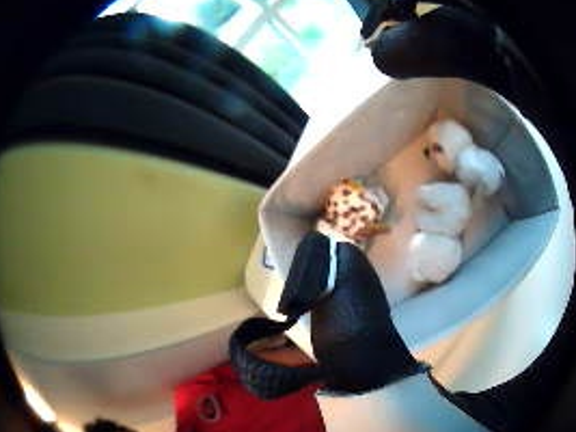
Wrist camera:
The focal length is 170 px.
Point x=378, y=184 lies at roughly 29.2 centimetres from the camera.
In the real scene, point x=378, y=264 and point x=410, y=217 are separated by 9.9 centimetres, point to point.
The range from the camera to point x=378, y=264 is 27.4 centimetres.
The nearer to the camera, of point x=257, y=240 and point x=175, y=322, is point x=175, y=322.
From the viewpoint of this photo, point x=410, y=217 is 25.7 centimetres away.
Point x=173, y=325 appears at a camera distance of 29.2 centimetres.
